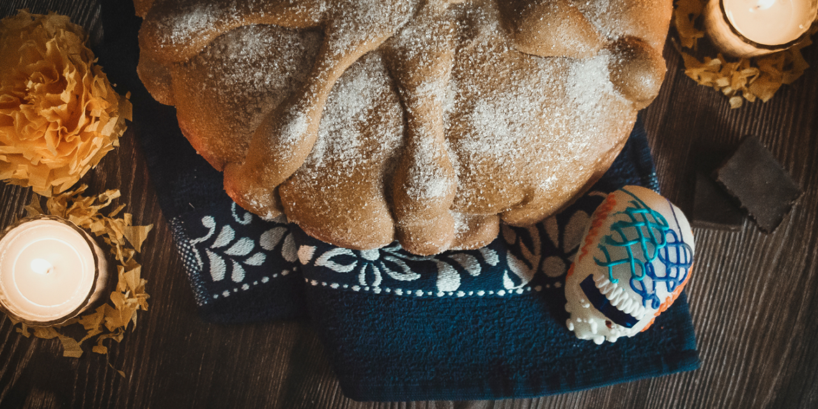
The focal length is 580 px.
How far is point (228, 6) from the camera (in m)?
0.194
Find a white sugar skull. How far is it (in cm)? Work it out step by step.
Pixel: (627, 266)
Edges: (590, 338), (663, 197)
Apparent size = √((663 − 590)² + (338 − 197)²) = 159 px
True size ≈ 6.3 cm
Distance = focal length × true size ÷ apparent size = 580 × 6.3 ÷ 159 = 23.0 cm
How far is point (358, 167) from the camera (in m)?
0.196
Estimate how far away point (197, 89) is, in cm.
20.5
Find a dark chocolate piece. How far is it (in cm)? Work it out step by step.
Pixel: (759, 183)
Edges: (736, 149), (782, 219)
Apparent size = √((782 − 736)² + (219 − 149)²) = 84 px
True size ≈ 3.7 cm
Distance = focal length × true size ÷ apparent size = 580 × 3.7 ÷ 84 = 25.5 cm
